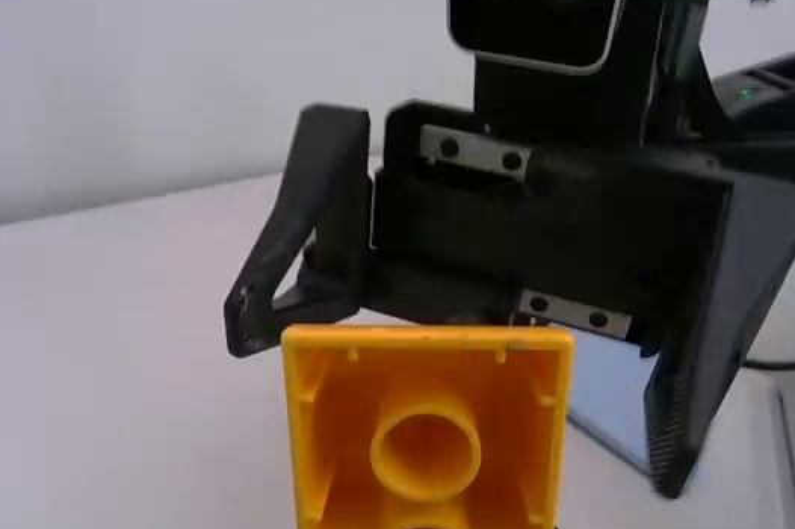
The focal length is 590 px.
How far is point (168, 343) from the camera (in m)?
0.411
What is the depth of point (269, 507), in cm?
34.8
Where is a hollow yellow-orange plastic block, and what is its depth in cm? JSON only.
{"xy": [426, 428], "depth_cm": 7.5}
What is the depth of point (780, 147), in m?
0.198
